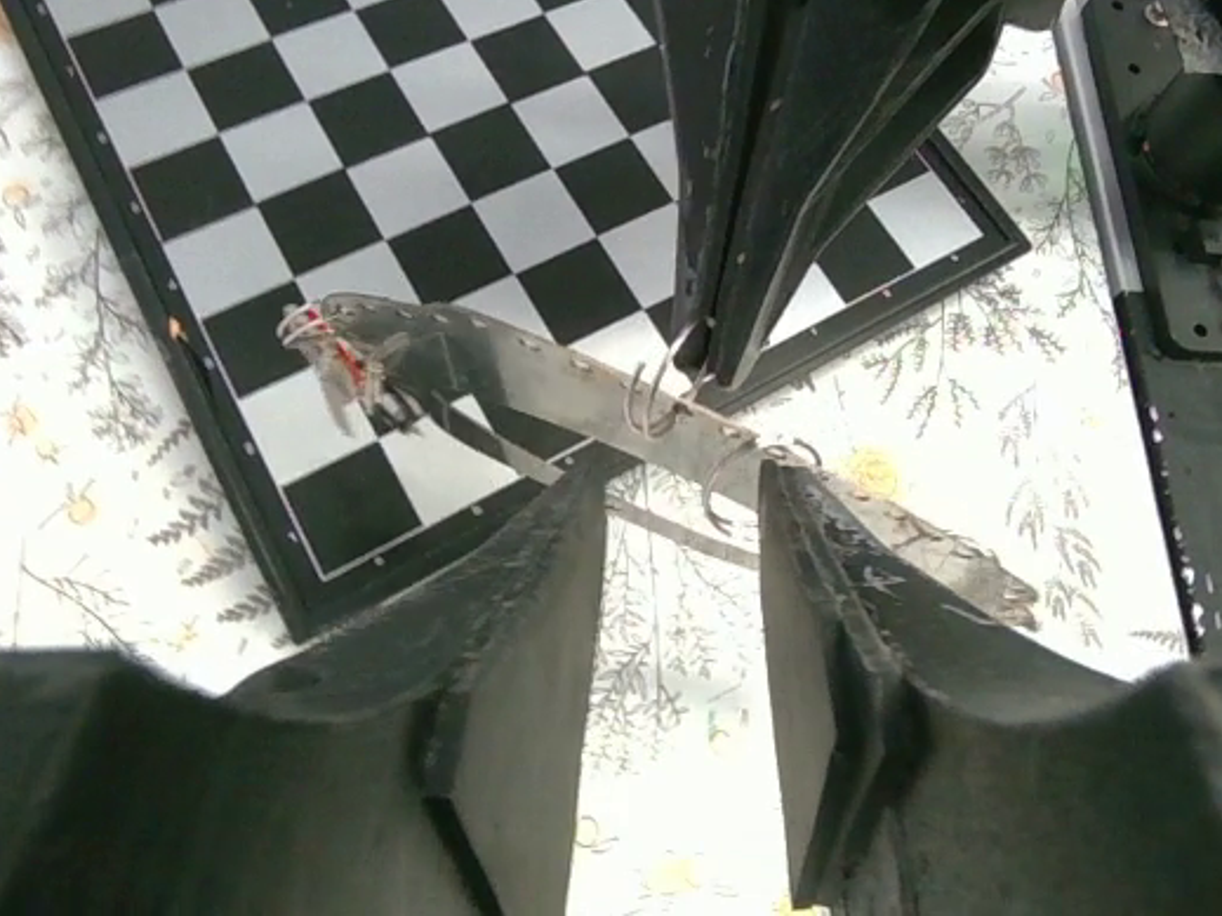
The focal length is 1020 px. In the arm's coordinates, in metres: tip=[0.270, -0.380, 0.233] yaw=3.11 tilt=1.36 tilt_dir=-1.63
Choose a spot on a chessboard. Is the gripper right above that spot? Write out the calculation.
Chessboard: at (349, 67)
Where the gripper would land: (614, 713)
Error right in the image ~ -0.118 m
Error up in the image ~ 0.244 m
Image right, in the arm's axes = (cos(yaw), sin(yaw)) = (cos(3.11), sin(3.11)) = (-1.000, 0.032)
Image up, in the arm's axes = (-sin(yaw), cos(yaw)) = (-0.032, -1.000)
Move = error right * image right + error up * image up = -0.118 * (-1.000, 0.032) + 0.244 * (-0.032, -1.000) = (0.110, -0.248) m
Target = tip + move = (0.270, -0.380) + (0.110, -0.248) = (0.380, -0.628) m
Length of the move = sqrt(0.110**2 + (-0.248)**2) = 0.271 m
Lined up (within 0.02 m)? 0.271 >= 0.02, so no
